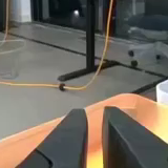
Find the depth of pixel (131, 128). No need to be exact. Looks like 9 cm.
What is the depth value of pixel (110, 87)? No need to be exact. I'd estimate 287 cm.
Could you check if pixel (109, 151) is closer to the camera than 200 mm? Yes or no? yes
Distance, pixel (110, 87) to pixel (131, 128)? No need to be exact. Close to 279 cm.
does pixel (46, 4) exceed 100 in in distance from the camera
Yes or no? yes
